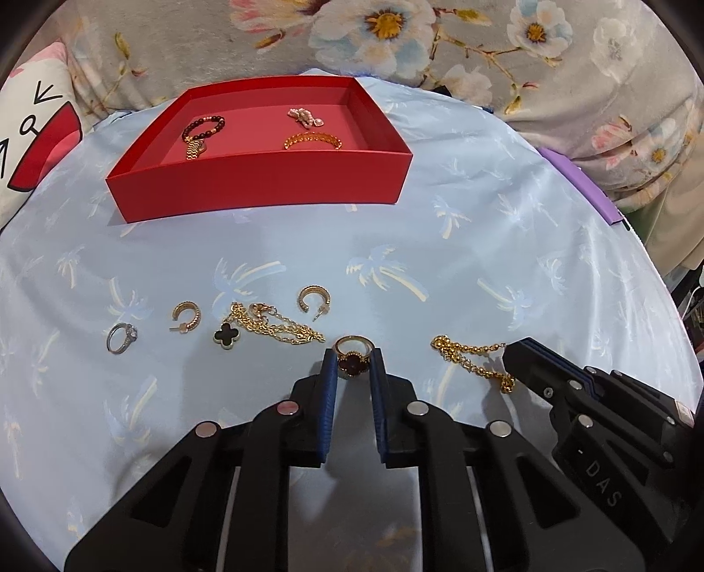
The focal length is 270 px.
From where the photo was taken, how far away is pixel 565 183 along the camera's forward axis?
15.24 inches

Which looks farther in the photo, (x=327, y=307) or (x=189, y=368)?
(x=327, y=307)

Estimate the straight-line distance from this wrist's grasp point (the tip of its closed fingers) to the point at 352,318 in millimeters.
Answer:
25

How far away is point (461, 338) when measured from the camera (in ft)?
0.49

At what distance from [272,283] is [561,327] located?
0.712 ft

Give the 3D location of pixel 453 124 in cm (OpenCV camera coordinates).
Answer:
(15.7, -25.0, 34.6)

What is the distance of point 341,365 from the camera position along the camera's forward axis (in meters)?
0.13

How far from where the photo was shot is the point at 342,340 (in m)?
0.14

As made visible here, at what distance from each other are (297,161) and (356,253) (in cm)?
7.6

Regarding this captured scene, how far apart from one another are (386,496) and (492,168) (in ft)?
1.26

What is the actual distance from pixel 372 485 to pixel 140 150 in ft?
1.02

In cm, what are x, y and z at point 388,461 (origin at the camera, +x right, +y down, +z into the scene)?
(1.0, 5.0, 6.5)

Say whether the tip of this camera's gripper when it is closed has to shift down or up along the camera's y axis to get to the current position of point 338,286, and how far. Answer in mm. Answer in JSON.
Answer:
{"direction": "up", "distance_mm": 34}

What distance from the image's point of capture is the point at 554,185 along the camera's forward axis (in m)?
0.35

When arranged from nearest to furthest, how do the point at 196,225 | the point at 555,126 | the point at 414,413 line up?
1. the point at 414,413
2. the point at 196,225
3. the point at 555,126

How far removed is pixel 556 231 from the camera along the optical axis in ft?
0.84

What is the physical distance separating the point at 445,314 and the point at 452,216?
0.11 m

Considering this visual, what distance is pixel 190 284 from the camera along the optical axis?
14.5cm

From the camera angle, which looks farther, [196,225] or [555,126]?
[555,126]

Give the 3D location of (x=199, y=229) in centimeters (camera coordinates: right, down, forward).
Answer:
(-11.3, -4.2, 17.3)

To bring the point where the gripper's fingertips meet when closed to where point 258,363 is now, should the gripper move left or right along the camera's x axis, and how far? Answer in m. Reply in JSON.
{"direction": "left", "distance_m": 0.047}

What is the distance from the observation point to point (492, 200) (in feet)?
0.84

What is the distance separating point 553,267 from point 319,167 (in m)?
0.23

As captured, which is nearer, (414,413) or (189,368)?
(414,413)

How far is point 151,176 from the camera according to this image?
14.3 cm

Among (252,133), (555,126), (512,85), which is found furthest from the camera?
(555,126)

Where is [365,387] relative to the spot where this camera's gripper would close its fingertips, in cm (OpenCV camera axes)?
(0.7, 1.6, -0.4)
